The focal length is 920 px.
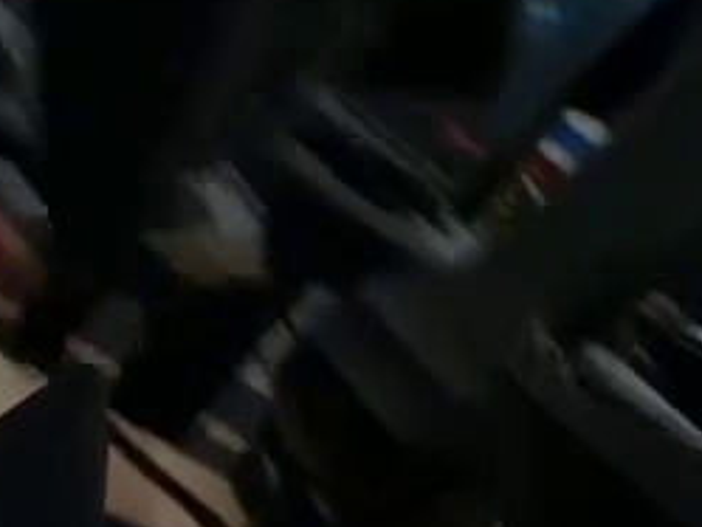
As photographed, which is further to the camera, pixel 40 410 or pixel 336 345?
pixel 336 345

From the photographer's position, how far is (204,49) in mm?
98

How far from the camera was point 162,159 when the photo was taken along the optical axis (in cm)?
9.8

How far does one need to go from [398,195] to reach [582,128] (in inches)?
6.00

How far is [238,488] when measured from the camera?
1.580 ft

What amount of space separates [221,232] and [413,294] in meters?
0.207

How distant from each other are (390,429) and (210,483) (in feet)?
0.632

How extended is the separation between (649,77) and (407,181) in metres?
0.195

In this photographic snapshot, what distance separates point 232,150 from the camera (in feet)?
0.343

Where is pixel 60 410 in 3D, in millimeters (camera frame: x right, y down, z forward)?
(-29, 15, 87)

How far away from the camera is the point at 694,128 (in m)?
0.309

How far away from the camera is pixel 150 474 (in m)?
0.431

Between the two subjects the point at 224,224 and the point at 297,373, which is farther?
the point at 297,373

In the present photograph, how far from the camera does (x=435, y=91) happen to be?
0.649 ft

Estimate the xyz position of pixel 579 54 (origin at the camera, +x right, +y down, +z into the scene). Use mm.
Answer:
(168, -158, 731)

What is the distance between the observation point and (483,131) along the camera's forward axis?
76.3cm

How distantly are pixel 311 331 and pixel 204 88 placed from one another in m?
0.229

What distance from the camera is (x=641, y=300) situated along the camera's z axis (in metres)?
0.319

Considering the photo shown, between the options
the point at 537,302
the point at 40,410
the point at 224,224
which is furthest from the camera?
the point at 537,302

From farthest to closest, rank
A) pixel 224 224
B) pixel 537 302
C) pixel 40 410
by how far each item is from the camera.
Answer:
pixel 537 302
pixel 224 224
pixel 40 410

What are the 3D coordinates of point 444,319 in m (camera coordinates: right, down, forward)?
(0.029, 0.018, 0.310)

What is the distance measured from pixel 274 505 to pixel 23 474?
10.55 inches
